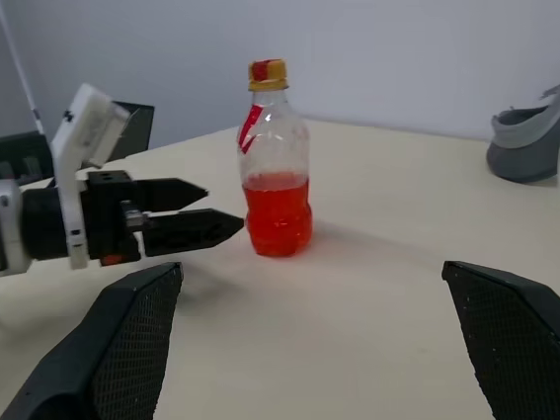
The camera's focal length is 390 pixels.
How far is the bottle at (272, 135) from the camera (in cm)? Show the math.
Actual span ≈ 15.9 cm
Edges: (268, 61), (281, 255)
Span in the image = √((281 - 268)² + (255 - 61)²) = 194 px
Depth = focal length · actual span / span in the image = 390 · 15.9 / 194 = 32.0 cm
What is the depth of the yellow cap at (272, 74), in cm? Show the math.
Actual span ≈ 2.9 cm
Edges: (249, 76), (285, 74)
Span in the image = √((285 - 249)² + (76 - 74)²) = 36 px
Depth = focal length · actual span / span in the image = 390 · 2.9 / 36 = 31.4 cm
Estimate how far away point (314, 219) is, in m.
0.422
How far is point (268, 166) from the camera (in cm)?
31.2
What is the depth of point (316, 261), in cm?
35.3
